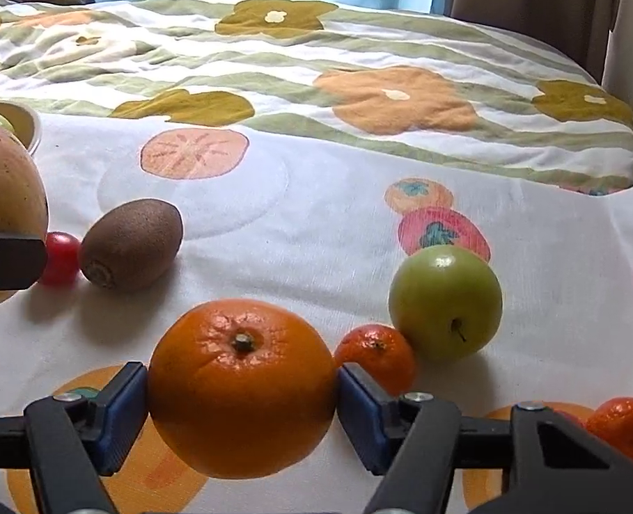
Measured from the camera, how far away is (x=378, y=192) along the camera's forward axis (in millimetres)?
348

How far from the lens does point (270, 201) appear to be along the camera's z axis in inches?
13.18

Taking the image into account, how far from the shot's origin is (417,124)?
2.641 ft

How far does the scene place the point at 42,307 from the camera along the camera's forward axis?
255 millimetres

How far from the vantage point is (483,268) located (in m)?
0.23

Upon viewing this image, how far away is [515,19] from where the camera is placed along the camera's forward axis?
129.4 cm

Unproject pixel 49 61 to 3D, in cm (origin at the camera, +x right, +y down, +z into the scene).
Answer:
(-57.6, -43.7, 97.7)

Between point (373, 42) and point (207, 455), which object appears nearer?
point (207, 455)

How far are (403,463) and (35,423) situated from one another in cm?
6.3

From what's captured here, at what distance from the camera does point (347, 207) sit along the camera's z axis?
335 millimetres

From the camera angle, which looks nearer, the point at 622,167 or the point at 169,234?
the point at 169,234

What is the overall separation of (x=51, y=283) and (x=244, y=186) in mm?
144

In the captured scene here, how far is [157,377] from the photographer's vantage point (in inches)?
4.88

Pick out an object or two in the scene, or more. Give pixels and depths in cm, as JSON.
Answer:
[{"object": "rumpled flowered quilt", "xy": [299, 51], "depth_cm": 101.0}, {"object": "kiwi", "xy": [132, 241], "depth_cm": 25.2}, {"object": "cherry tomato", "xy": [60, 256], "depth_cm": 25.8}, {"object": "green apple", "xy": [446, 301], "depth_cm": 22.3}]

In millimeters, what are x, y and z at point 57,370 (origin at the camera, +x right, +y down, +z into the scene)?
(-124, 56, 226)

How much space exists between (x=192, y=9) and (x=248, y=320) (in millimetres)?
1286

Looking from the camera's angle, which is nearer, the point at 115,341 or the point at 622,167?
the point at 115,341

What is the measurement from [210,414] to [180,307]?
0.15 metres
